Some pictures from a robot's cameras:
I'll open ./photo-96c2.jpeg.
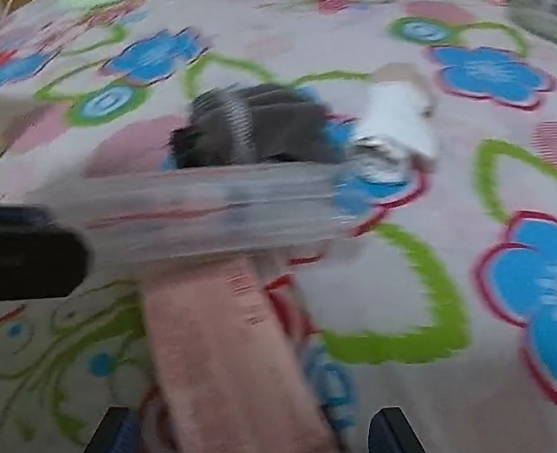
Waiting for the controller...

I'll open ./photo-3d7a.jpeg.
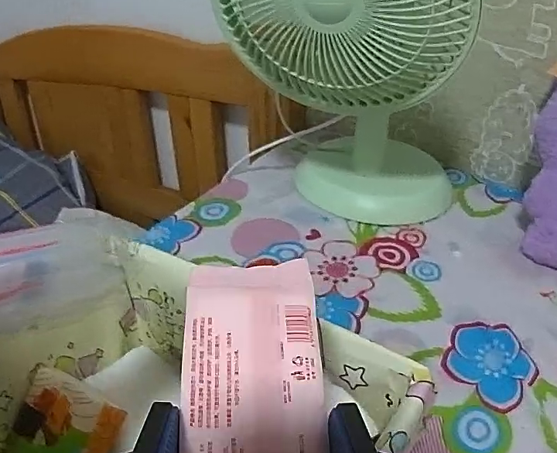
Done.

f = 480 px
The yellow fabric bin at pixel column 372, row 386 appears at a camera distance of 19.9 centimetres.
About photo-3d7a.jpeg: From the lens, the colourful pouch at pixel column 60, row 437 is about 20.1 centimetres away.
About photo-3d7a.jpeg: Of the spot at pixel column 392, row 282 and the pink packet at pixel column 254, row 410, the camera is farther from the spot at pixel column 392, row 282.
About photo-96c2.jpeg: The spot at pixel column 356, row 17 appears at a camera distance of 33.3 centimetres.
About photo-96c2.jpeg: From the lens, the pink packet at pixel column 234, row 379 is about 12.7 centimetres away.
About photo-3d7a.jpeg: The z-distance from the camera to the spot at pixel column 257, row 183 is 51.5 centimetres.
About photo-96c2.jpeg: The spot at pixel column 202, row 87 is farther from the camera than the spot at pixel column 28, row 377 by 12.4 centimetres.
